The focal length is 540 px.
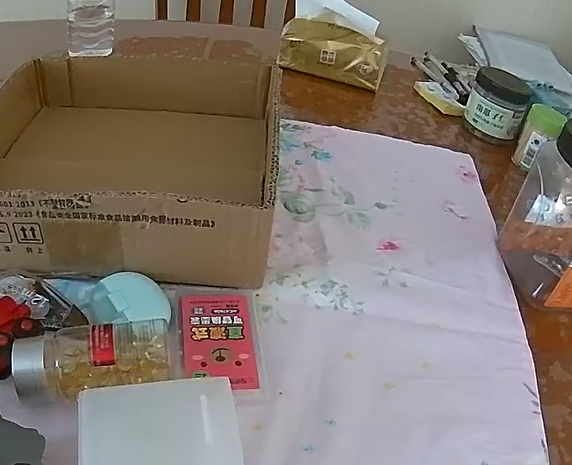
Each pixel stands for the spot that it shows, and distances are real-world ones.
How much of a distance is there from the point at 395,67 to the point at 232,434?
0.652 meters

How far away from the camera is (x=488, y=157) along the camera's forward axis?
61.3 centimetres

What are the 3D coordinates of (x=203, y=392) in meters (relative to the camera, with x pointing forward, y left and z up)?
(0.274, 0.043, -0.083)

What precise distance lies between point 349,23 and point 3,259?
1.609 ft

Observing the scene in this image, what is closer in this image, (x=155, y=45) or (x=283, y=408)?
(x=283, y=408)

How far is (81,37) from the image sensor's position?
2.128 feet

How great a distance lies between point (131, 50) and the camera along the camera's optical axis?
27.58 inches

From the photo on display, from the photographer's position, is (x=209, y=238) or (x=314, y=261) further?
(x=314, y=261)

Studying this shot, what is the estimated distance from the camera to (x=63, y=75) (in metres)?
0.516

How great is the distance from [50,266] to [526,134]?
0.521m

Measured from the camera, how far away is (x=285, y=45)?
67.8 cm

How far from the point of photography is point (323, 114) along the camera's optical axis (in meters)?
0.619

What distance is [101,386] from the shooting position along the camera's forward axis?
0.279m

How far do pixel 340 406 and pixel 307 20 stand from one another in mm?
527

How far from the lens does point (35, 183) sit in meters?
0.425

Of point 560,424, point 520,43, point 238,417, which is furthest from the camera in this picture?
point 520,43

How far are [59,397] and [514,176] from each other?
527mm

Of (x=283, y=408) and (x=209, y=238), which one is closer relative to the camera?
(x=283, y=408)

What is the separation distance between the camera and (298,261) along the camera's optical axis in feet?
1.373

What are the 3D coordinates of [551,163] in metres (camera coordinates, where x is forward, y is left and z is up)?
(0.400, -0.211, 0.064)

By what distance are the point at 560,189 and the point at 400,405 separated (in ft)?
0.696

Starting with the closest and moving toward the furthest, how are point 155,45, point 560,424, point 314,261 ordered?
point 560,424
point 314,261
point 155,45

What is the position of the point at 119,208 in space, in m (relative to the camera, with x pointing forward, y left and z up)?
(0.332, 0.103, 0.017)
